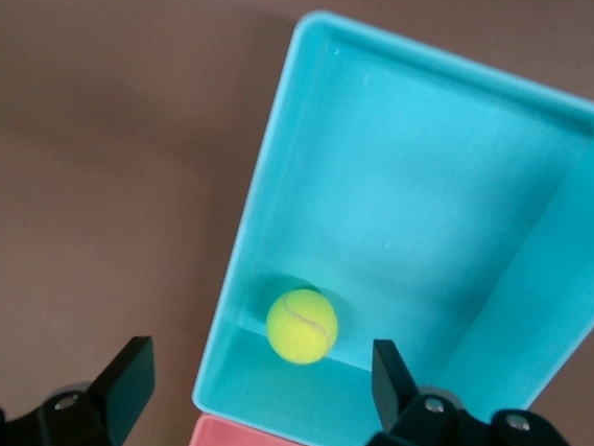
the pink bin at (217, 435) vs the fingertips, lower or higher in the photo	Lower.
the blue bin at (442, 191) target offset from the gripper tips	Right 135 millimeters / up 50 millimeters / forward 174 millimeters.
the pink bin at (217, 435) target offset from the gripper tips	Left 76 millimeters / down 250 millimeters / forward 288 millimeters.
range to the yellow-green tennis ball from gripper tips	177 millimeters.
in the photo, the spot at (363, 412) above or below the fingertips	Below.
